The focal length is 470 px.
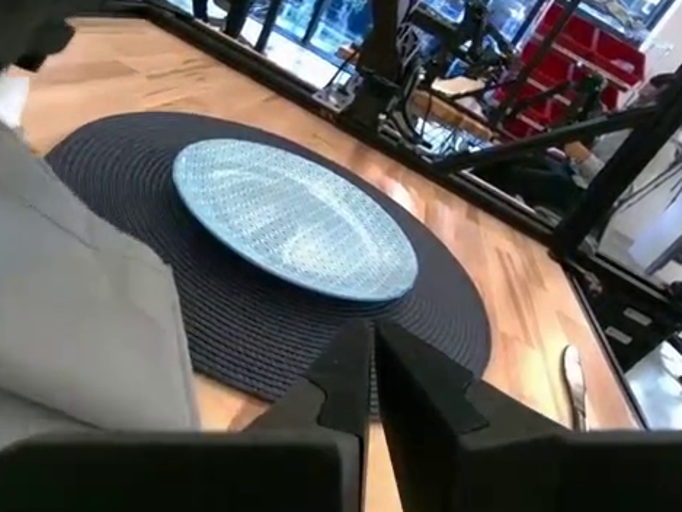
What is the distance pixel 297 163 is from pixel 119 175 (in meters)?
0.177

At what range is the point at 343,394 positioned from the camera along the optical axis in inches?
2.69

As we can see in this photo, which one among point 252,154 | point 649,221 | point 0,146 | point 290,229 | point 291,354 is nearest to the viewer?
point 0,146

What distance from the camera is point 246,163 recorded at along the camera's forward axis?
0.424m

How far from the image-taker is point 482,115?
7.241 ft

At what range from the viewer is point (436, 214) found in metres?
0.615

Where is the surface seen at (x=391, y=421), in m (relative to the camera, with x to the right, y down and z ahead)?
(0.010, 0.031, 0.089)

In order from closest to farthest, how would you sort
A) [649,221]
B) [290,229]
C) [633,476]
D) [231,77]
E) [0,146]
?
[633,476]
[0,146]
[290,229]
[231,77]
[649,221]

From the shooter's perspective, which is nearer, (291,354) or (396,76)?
(291,354)

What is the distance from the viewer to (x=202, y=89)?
0.579 meters

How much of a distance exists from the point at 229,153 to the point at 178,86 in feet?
0.627

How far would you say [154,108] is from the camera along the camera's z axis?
0.470m

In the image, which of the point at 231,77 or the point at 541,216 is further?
the point at 541,216

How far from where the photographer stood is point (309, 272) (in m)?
0.329

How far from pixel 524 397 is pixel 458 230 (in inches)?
11.00

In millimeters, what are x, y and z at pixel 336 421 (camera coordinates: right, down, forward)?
(-1, 21, 61)

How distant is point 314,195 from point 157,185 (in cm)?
14.6

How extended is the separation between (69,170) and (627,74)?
4.129 metres

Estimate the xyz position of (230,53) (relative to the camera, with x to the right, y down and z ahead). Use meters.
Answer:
(-0.169, -0.309, 0.717)

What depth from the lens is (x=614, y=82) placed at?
3.524 metres

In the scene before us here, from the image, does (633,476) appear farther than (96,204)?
No

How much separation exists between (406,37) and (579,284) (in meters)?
0.437

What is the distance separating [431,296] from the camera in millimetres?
415
